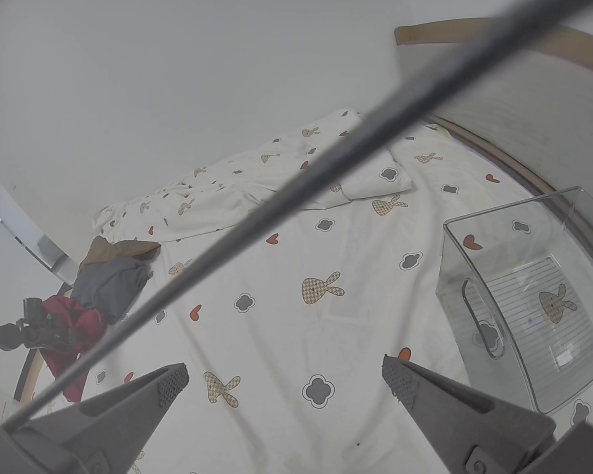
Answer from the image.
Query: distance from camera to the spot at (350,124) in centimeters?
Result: 78.8
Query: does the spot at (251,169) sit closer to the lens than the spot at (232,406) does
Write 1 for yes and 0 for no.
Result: 0
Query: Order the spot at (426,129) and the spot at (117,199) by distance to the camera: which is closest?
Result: spot at (426,129)
